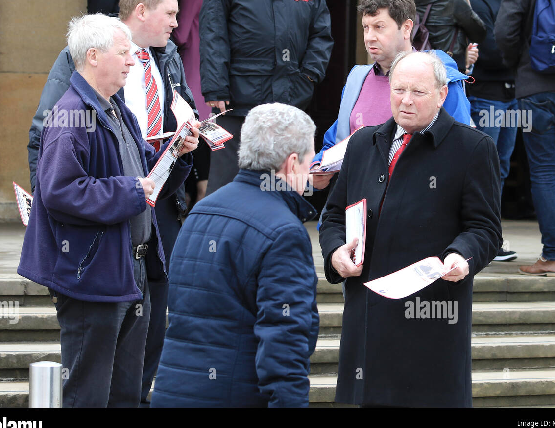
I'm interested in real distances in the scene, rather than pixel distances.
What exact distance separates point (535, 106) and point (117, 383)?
5339 millimetres

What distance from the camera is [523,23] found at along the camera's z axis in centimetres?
1262

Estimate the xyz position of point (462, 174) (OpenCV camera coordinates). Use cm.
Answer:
(69, -15, 693)

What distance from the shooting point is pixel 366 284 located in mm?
6582

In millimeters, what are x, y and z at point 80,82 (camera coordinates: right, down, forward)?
(-811, -542, 7596)

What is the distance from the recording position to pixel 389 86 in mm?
8823

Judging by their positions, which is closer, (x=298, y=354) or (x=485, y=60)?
(x=298, y=354)

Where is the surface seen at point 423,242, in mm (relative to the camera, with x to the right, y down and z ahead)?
(551, 107, 6955)

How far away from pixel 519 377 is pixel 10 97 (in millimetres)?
6897

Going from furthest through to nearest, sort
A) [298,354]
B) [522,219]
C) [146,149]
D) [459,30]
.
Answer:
[522,219] > [459,30] > [146,149] > [298,354]

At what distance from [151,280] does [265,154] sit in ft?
8.60

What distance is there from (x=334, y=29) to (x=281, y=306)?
13404 millimetres

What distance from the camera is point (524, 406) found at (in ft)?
36.1

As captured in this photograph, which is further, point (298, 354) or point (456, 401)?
point (456, 401)

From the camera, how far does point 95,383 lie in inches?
292

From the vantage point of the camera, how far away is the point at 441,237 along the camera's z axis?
22.8 feet

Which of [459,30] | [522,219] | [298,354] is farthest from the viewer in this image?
[522,219]

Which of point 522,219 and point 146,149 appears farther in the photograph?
point 522,219

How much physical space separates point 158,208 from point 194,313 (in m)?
3.53

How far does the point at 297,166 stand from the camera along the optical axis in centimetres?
616

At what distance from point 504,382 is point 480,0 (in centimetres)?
459

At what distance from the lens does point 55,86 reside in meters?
8.44
